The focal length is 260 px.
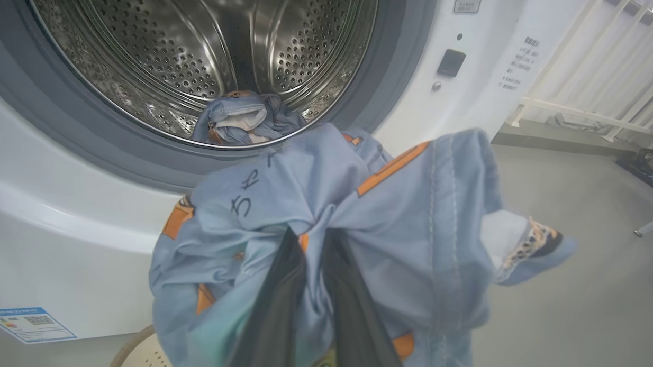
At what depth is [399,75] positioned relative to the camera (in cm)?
22.7

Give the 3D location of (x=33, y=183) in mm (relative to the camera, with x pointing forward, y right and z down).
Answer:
(198, -245, 0)

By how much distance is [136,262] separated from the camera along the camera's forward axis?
27.0 cm

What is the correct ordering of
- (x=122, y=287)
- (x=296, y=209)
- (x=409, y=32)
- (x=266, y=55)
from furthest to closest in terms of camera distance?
(x=266, y=55), (x=122, y=287), (x=409, y=32), (x=296, y=209)

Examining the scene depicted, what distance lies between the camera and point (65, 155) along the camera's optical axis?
19.4cm

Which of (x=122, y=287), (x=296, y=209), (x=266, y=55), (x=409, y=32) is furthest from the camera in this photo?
(x=266, y=55)

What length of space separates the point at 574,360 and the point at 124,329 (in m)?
0.844

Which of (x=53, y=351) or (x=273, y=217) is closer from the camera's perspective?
(x=273, y=217)

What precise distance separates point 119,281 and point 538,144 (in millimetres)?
1705

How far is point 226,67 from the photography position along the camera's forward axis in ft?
1.567

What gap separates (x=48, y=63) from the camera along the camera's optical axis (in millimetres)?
187

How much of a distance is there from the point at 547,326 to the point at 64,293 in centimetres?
86.9

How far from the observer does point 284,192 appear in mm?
83

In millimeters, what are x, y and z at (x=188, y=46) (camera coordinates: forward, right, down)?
(447, -248, -245)

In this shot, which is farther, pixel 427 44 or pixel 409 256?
pixel 427 44

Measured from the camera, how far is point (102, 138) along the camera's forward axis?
0.198 meters

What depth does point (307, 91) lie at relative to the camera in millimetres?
542

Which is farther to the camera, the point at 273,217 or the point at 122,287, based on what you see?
the point at 122,287

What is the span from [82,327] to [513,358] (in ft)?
2.373

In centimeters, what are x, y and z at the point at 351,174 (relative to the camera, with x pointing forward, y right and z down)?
(9.2, 0.9, -0.3)

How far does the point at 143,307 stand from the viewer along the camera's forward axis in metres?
0.331

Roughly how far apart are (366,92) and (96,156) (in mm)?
239

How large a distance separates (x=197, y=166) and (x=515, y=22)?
31.0 centimetres
